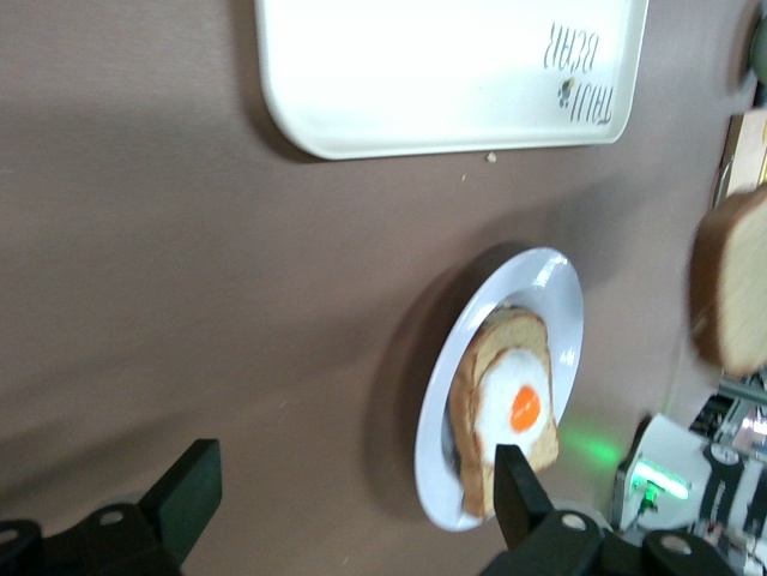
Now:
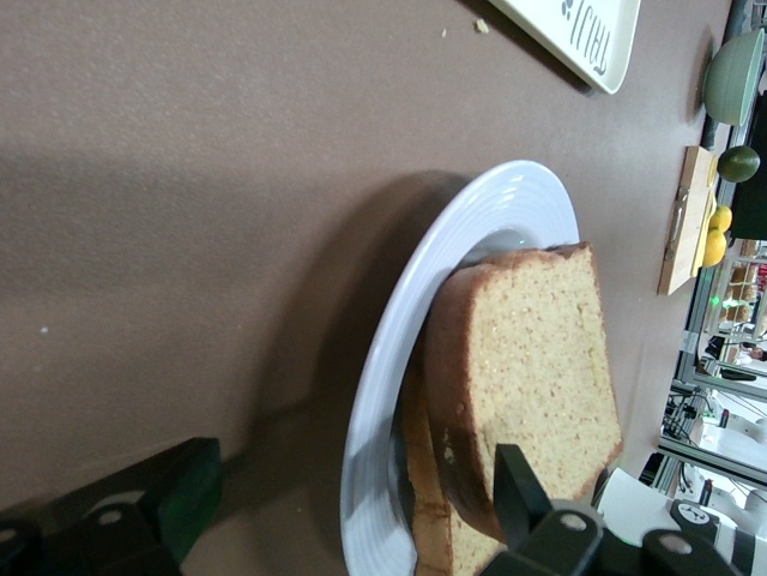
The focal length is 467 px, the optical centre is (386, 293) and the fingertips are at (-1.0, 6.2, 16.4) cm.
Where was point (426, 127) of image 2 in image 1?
[460, 238]
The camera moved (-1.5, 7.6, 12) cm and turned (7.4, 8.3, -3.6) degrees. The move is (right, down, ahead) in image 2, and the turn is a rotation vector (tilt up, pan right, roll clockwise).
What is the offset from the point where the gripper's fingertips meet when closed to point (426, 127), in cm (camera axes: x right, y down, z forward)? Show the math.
In image 1: (460, 238)
Lens distortion: small
With the camera's turn undone = (460, 238) rotated by (-7.4, -8.3, 3.6) degrees = (393, 301)
Disparity in y = 301 - 127 = 174 px
Pixels from centre = 301 - 293 = 8 px
Depth = (focal length · move down - pixels from centre · move ahead) / disparity = (467 · 7.6 - 8 · 12) / 174 = (3549.2 - 96) / 174 = 3453.2 / 174 = 19.8 cm
Right of the camera = (x - centre x) · depth / focal length = (426 - 386) · 19.8 / 467 = 1.7 cm
Down from the camera = (y - centre y) · depth / focal length = (127 - 293) · 19.8 / 467 = -7.0 cm
Offset = (right, down, depth) - fingertips = (1.7, -7.0, 19.8) - (-1.0, 6.2, 16.4) = (2.7, -13.2, 3.4) cm
Is that point where the fingertips would close? no
